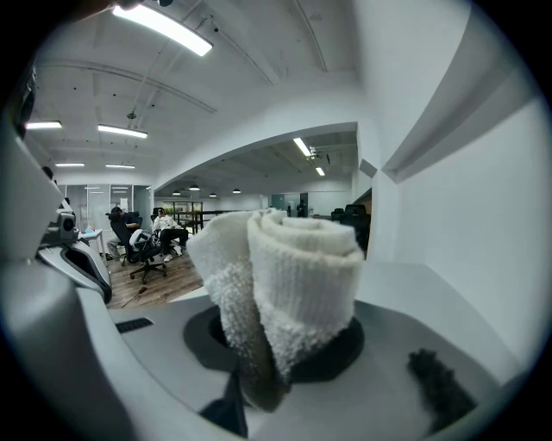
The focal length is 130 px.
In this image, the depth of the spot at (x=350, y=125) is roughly 4.2 feet.
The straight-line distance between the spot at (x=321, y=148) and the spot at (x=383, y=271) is 12.1 feet.
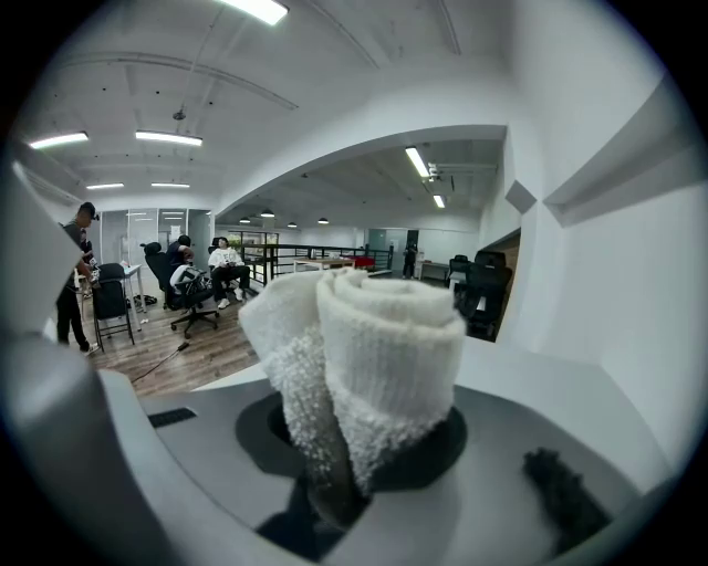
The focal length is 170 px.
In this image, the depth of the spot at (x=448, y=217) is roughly 16.5 feet.
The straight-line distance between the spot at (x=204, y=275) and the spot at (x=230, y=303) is 2.7 feet.
